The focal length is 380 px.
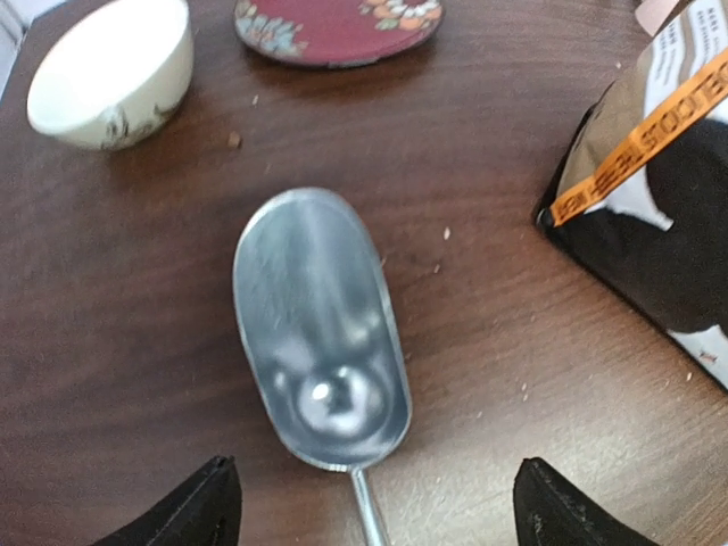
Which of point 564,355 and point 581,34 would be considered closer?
point 564,355

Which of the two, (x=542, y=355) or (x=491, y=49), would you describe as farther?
(x=491, y=49)

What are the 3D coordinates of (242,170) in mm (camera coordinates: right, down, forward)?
(-78, -68, 213)

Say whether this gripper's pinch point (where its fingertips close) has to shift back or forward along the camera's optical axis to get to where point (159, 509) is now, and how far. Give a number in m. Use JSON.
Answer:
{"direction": "back", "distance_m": 0.030}

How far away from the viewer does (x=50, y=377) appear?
177 millimetres

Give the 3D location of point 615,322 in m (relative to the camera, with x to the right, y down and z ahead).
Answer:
(0.147, 0.023, 0.200)

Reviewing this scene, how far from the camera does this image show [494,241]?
0.209 m

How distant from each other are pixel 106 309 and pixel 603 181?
0.276 m

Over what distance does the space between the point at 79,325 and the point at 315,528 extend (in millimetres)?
181

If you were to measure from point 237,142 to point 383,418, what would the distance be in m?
0.180

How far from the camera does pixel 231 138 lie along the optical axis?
21.6cm

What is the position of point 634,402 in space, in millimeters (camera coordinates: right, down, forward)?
(158, 71, 189)

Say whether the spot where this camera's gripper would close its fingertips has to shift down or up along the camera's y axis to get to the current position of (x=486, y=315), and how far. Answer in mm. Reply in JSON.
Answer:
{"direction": "up", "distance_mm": 36}

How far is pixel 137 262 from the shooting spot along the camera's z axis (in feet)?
0.646

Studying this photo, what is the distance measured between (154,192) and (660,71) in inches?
10.64

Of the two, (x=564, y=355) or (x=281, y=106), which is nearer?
(x=564, y=355)

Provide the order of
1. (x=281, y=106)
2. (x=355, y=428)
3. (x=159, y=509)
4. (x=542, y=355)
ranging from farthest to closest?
(x=281, y=106), (x=542, y=355), (x=355, y=428), (x=159, y=509)

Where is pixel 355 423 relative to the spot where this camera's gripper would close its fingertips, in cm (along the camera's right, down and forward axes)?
(-0.9, 0.3, 5.4)

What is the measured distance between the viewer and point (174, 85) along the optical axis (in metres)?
0.184

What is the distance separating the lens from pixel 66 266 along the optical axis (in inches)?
7.64

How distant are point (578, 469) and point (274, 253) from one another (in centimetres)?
19.6

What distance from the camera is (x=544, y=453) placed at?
0.181 m

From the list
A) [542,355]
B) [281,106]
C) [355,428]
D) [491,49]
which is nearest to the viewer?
[355,428]

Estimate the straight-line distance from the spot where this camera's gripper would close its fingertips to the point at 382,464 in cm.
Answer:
9.2

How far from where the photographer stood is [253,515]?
0.167m

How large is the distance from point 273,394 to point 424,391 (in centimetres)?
8.0

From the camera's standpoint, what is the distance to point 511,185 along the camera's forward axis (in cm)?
21.8
